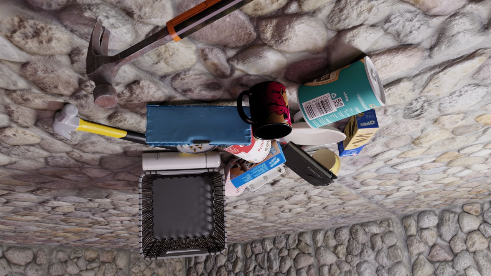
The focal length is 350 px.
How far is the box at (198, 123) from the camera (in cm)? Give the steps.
Edge pixels: (146, 125), (250, 126)
Physical size: about 22.8 cm
Apparent size = sqrt((250 - 146)^2 + (126 - 125)^2) = 104 px
Depth = focal length * physical size / apparent size = 350 * 22.8 / 104 = 76.7 cm
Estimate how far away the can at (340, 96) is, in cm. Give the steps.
Edge pixels: (294, 116), (382, 86)
Physical size: about 18.7 cm
Apparent size = sqrt((382 - 294)^2 + (116 - 86)^2) = 93 px
Depth = focal length * physical size / apparent size = 350 * 18.7 / 93 = 70.4 cm
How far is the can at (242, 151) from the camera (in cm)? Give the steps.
Edge pixels: (219, 147), (271, 143)
Physical size: about 12.8 cm
Apparent size = sqrt((271 - 219)^2 + (147 - 143)^2) = 52 px
Depth = focal length * physical size / apparent size = 350 * 12.8 / 52 = 86.2 cm
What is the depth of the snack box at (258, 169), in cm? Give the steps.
Edge pixels: (232, 185), (281, 147)
Physical size: about 16.4 cm
Apparent size = sqrt((281 - 232)^2 + (185 - 147)^2) = 62 px
Depth = focal length * physical size / apparent size = 350 * 16.4 / 62 = 92.6 cm
